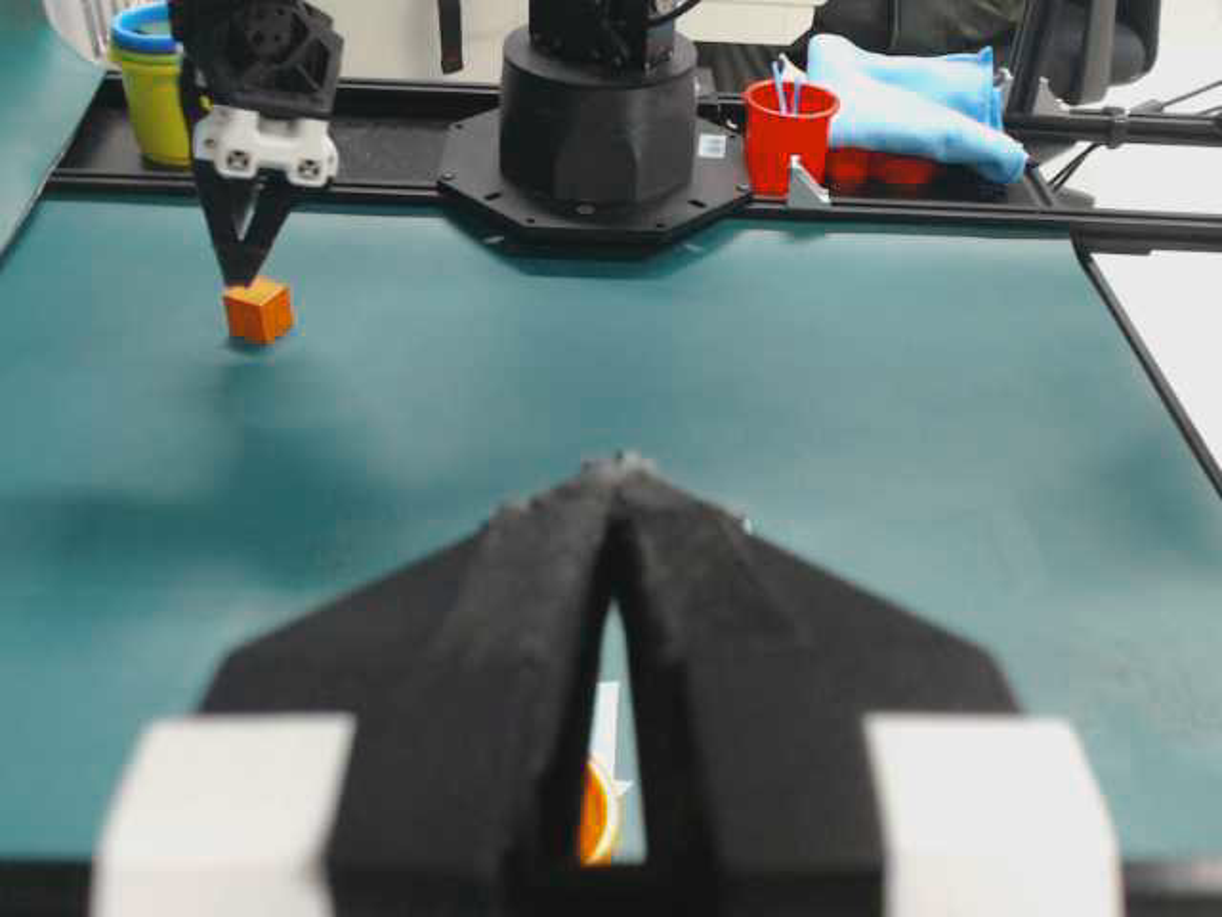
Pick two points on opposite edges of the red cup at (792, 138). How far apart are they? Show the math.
Physical size ≈ 5.3 cm
Opposite edges: (747, 138), (827, 138)
Apparent size = 827 − 747 = 80 px
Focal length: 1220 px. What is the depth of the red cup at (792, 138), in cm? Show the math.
Distance = focal length × physical size / apparent size = 1220 × 5.3 / 80 = 80.8 cm
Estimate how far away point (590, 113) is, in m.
0.729
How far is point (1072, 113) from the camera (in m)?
0.954
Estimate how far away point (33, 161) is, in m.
0.758
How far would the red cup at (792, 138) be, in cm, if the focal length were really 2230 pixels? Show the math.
Distance = focal length × physical size / apparent size = 2230 × 5.3 / 80 = 147.7 cm
